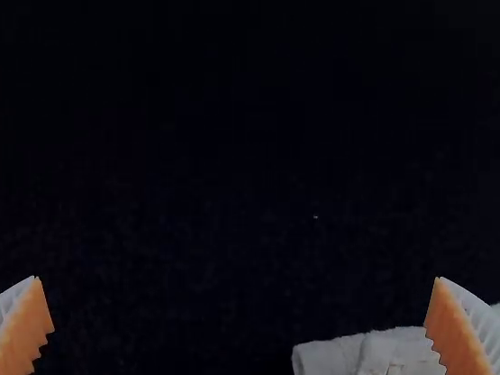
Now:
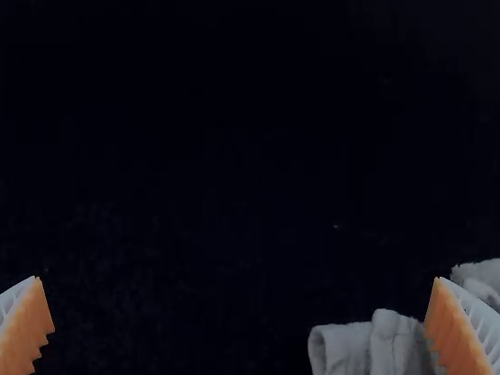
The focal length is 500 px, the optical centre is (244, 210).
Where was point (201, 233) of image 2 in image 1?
[159, 245]
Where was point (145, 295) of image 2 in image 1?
[102, 325]
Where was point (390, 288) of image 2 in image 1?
[383, 284]
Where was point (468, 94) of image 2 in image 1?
[452, 48]
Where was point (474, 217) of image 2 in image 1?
[471, 189]
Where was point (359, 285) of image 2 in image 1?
[346, 285]
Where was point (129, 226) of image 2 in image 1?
[78, 247]
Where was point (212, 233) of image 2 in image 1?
[171, 244]
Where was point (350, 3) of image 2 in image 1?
out of view
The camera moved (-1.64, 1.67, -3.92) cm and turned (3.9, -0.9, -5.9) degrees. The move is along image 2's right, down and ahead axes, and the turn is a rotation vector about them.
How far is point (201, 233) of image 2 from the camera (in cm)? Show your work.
In image 1: (159, 245)
Lens distortion: small
Corrected for the turn = (159, 245) rotated by (-3.9, 0.9, 5.9) degrees = (162, 271)
Shift in x = 162 - 201 = -39 px
Pixels from centre = 162 - 244 = -82 px
Depth = (focal length * move right - pixels from centre * move ahead) / shift = (500 * (-1.64) - (-82) * (-3.92)) / (-39) = (-820 - 321.44) / (-39) = -1141.44 / (-39) = 29.3 cm
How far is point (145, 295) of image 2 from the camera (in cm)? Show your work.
In image 1: (102, 325)
Lens distortion: too large to triangulate
Depth by eye ~ 25.4 cm
